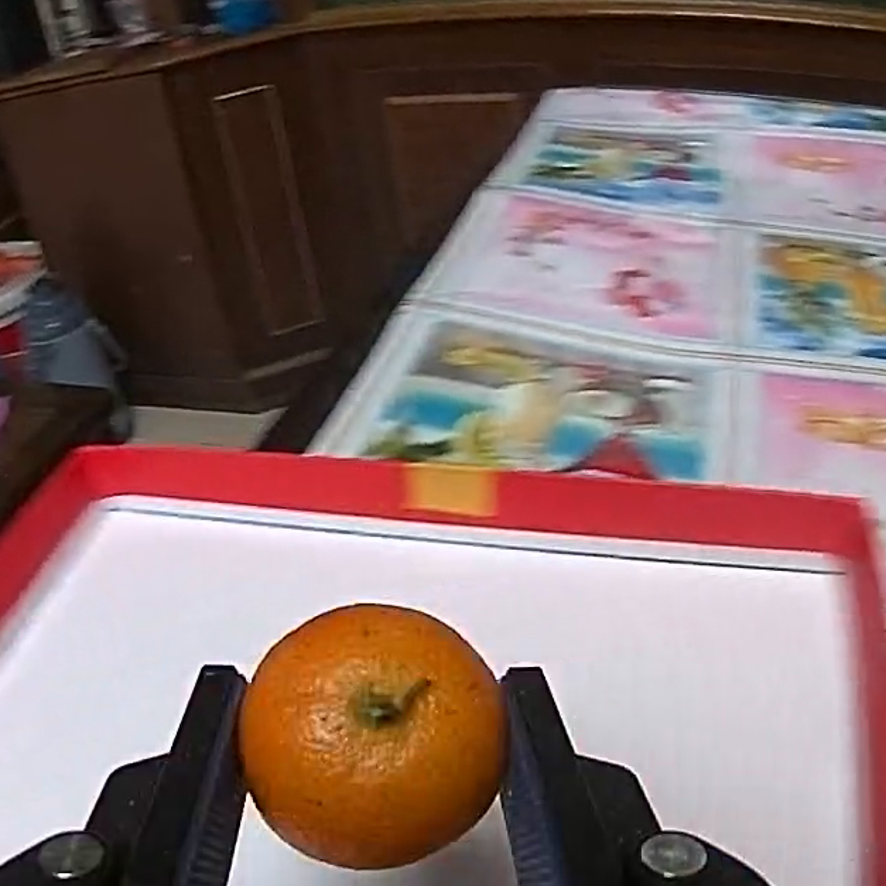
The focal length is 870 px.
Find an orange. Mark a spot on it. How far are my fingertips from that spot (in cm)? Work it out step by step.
Where the fingertips would meet: pixel (370, 692), depth ≈ 13.1 cm
Orange: pixel (369, 717), depth ≈ 10.3 cm
Forward = object depth - fingertip depth = 10.3 - 13.1 = -2.8 cm
Right of the fingertips ≈ 0.0 cm
Down from the fingertips ≈ -0.4 cm
Straight-line distance = sqrt(forward^2 + right^2 + down^2) = sqrt((-2.8)^2 + 0.0^2 + (-0.4)^2) = 2.8 cm
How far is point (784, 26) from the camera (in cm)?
109.5
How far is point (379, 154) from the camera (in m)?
1.48
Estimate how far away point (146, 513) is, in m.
0.31
